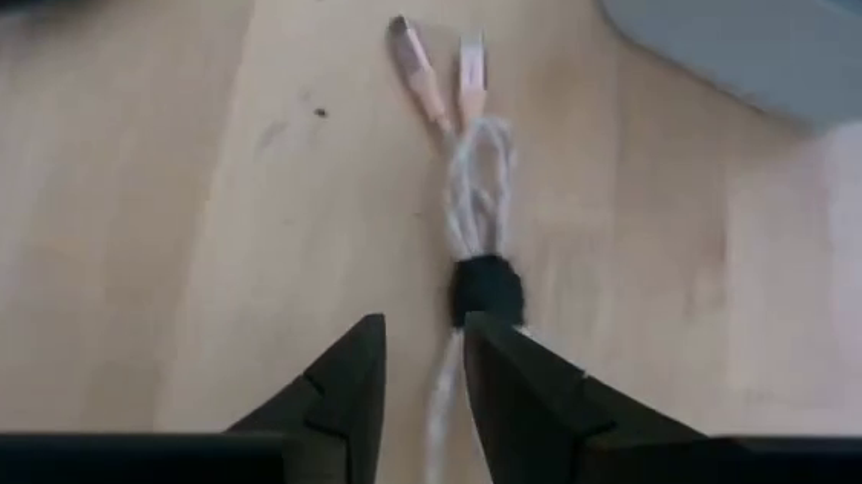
The distance from the camera to the grey bin at pixel (760, 26) comes out to 155 mm.
Lining up the fingers on the grey bin at pixel (760, 26) means moving them 112 mm to the right and 67 mm up.
